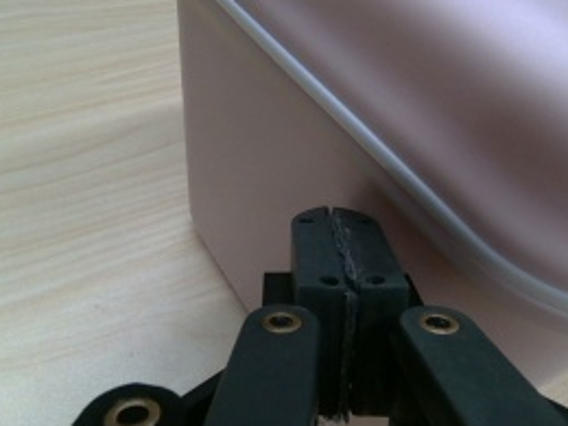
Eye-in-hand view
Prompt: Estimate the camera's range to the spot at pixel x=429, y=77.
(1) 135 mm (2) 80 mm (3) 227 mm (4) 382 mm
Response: 2

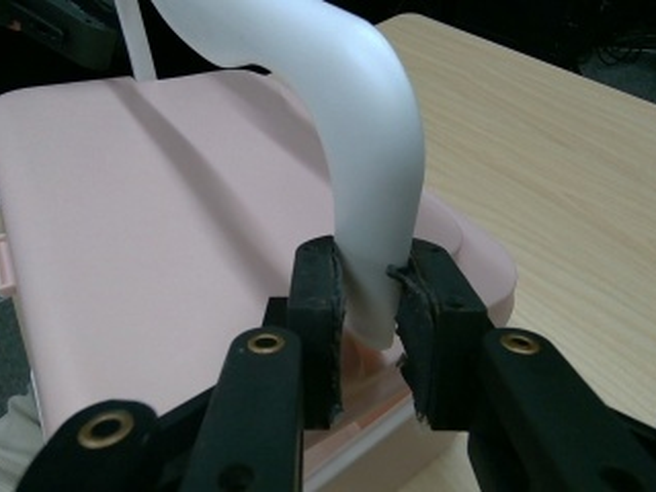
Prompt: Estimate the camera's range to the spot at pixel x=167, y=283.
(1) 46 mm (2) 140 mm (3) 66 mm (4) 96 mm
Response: 2

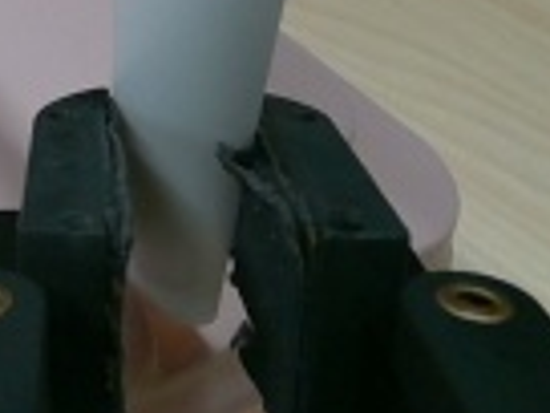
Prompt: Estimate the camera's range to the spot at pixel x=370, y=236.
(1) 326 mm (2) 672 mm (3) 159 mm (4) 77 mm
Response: 4

